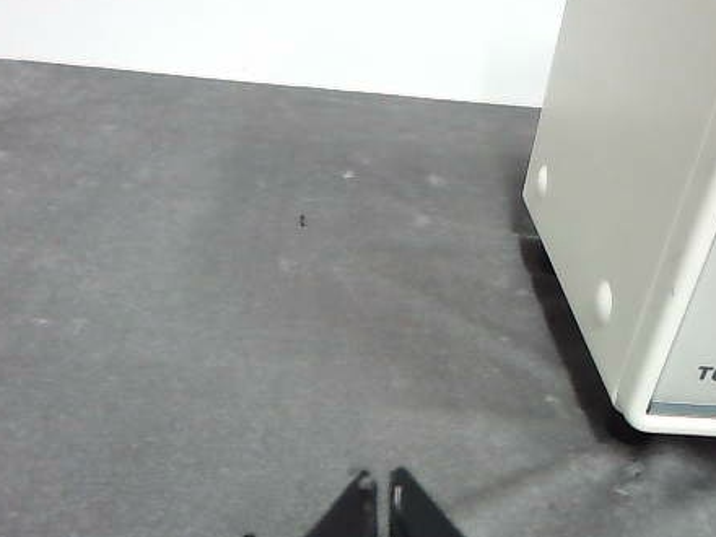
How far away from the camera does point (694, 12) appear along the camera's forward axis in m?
0.244

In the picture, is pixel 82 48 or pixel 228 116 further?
pixel 82 48

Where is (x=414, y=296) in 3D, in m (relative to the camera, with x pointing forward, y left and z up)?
(0.401, -0.031, -0.016)

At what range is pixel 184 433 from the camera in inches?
11.68

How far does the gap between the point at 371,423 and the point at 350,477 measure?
0.108ft

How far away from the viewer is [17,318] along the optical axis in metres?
0.357

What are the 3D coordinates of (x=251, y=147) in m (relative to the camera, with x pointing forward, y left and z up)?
(0.569, 0.080, 0.091)

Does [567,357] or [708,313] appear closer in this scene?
[708,313]

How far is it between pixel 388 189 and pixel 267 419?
0.253 m

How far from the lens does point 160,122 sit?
1.960 ft

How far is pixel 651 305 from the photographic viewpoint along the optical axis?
25.9 cm

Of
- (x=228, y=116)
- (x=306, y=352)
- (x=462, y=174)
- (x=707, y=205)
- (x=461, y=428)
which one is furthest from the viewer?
(x=228, y=116)

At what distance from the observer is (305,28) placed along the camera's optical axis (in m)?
0.684

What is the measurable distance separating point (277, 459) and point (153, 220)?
0.216m

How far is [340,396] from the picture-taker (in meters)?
0.323

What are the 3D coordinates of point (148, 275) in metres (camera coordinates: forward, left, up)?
(0.398, 0.111, -0.004)

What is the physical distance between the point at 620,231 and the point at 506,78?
44.6 cm

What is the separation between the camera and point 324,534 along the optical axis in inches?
3.72

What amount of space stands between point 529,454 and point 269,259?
0.193 meters

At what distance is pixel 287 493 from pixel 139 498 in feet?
0.174

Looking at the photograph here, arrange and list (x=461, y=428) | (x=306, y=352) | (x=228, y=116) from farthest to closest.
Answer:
1. (x=228, y=116)
2. (x=306, y=352)
3. (x=461, y=428)

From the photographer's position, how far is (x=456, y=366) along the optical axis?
348 millimetres

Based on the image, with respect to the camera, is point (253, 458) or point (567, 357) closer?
point (253, 458)
